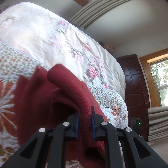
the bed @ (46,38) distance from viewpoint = 0.504 meters
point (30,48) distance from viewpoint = 0.410 meters
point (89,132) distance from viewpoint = 0.076 meters
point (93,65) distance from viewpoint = 0.797 meters
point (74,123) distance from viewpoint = 0.070 meters
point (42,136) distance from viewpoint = 0.048 meters
